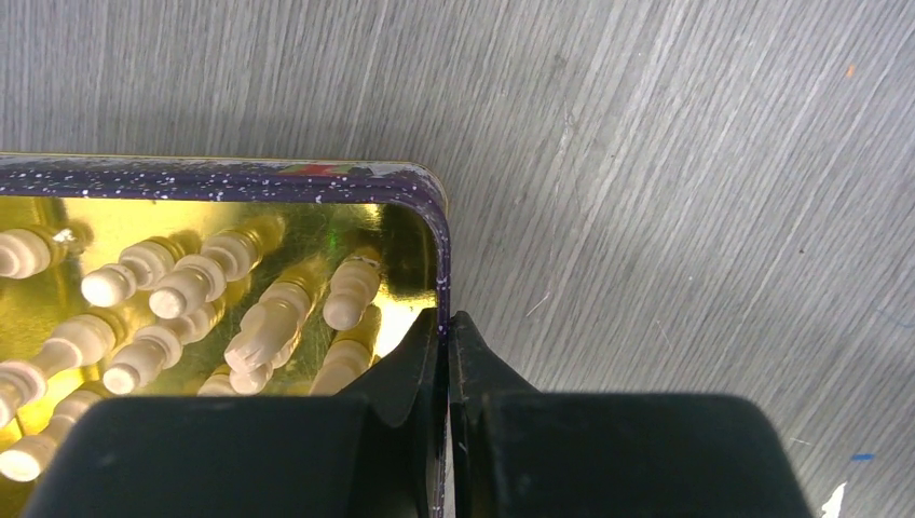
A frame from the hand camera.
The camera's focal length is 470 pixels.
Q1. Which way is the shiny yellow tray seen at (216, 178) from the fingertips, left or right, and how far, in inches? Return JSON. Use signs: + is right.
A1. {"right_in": -2.0}

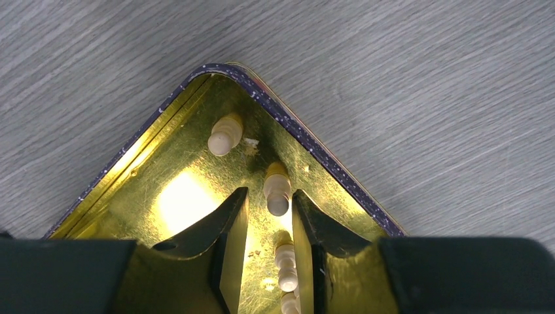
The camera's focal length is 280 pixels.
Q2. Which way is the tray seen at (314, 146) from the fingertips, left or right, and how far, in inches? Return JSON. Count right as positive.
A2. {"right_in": 0.7}

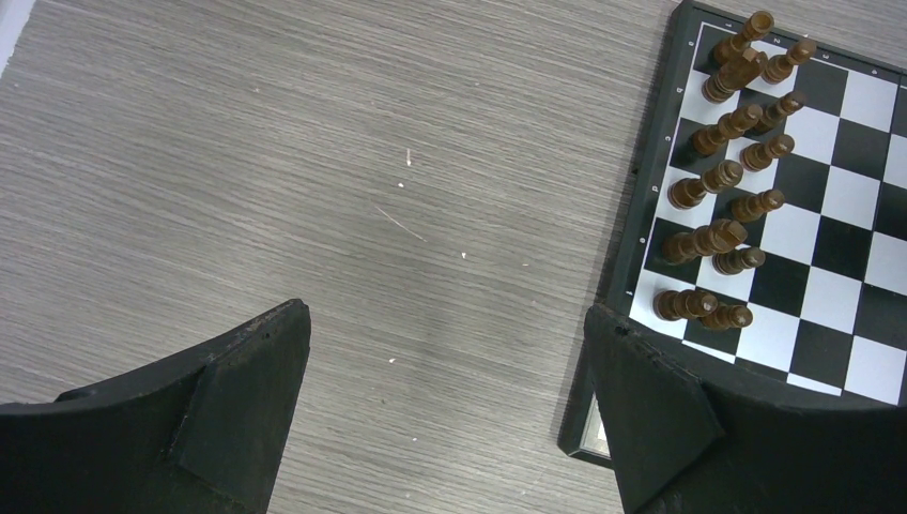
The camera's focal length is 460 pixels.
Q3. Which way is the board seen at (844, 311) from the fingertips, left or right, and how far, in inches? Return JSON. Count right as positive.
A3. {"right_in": 8.9}

